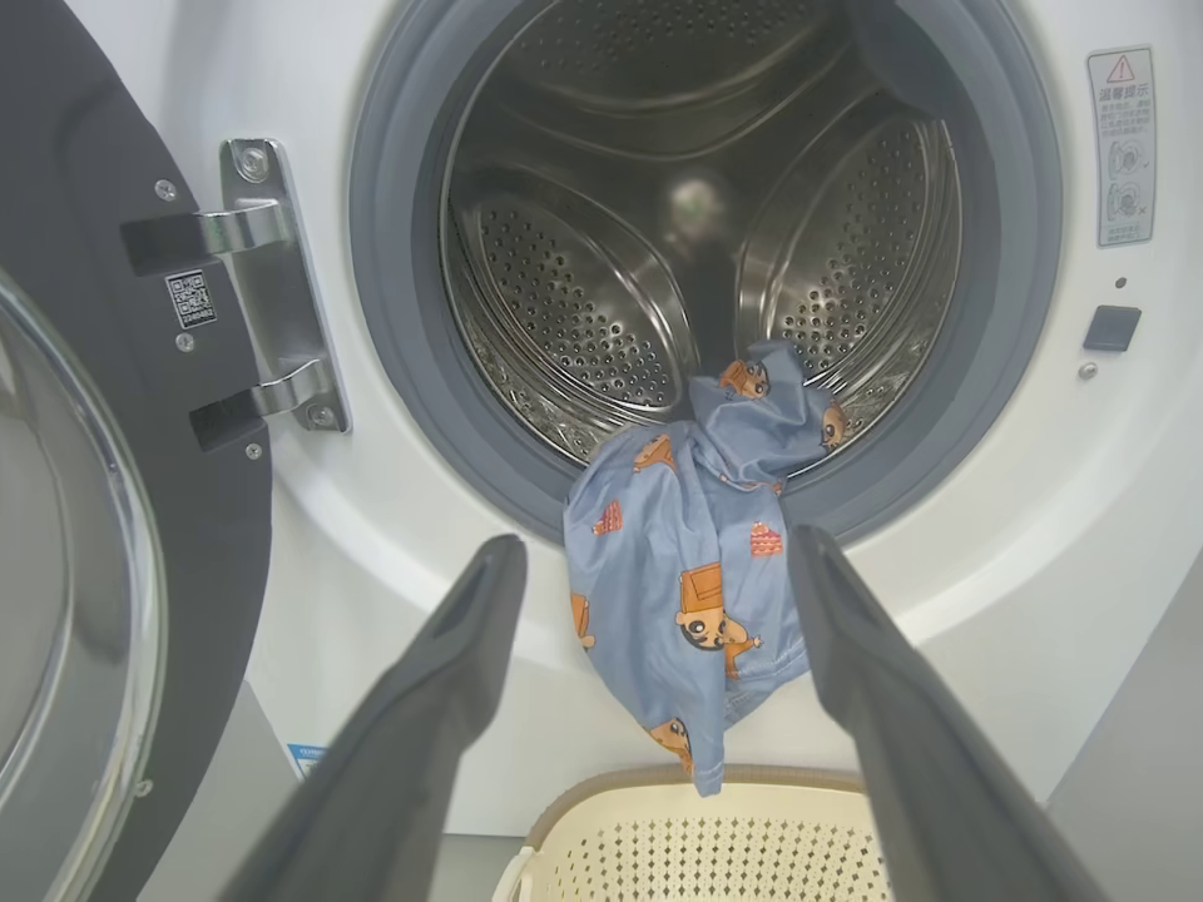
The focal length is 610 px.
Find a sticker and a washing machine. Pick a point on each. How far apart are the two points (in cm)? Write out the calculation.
Sticker: at (1122, 67), depth ~ 24.5 cm
Washing machine: at (387, 229), depth ~ 28.2 cm
Offset across the image ~ 32.5 cm
Depth offset = 28.2 - 24.5 = 3.7 cm
Total distance = sqrt(offset across the image**2 + depth offset**2) = sqrt(32.5**2 + 3.7**2) = 32.7 cm
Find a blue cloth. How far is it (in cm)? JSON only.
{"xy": [671, 521], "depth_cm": 36.5}
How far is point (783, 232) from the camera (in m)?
0.62
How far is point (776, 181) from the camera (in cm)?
60.2
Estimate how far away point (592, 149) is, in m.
0.58
